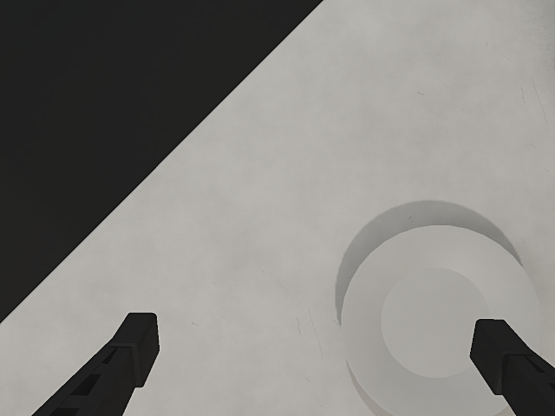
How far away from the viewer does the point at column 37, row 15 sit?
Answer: Maybe 120.3 cm.
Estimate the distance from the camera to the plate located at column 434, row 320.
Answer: Around 35.3 cm.
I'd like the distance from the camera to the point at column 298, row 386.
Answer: Roughly 35.5 cm from the viewpoint.
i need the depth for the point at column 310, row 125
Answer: Estimated at 36.6 cm.
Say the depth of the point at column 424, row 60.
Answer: Roughly 36.8 cm.
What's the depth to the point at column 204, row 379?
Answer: It's about 35.6 cm away.
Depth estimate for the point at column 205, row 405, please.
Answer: Around 35.5 cm.
